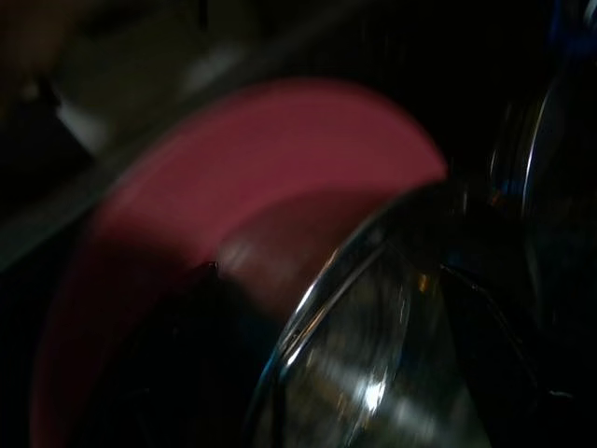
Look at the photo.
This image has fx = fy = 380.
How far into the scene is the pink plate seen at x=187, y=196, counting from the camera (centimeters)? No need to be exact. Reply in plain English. The distance from the camera to the pink plate seen at x=187, y=196 is 12 centimeters.
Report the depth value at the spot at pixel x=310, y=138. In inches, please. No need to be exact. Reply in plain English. From where the picture was taken, the spot at pixel x=310, y=138 is about 6 inches away.
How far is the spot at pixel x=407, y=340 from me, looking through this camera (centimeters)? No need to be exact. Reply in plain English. Relative to the camera, the spot at pixel x=407, y=340 sits at a depth of 17 centimeters.
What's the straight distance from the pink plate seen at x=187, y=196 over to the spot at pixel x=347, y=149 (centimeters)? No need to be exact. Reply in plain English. The distance separating the pink plate seen at x=187, y=196 and the spot at pixel x=347, y=149 is roughly 7 centimeters.
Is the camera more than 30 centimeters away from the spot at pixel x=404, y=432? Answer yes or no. no
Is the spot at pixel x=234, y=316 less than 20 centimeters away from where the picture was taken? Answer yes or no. yes
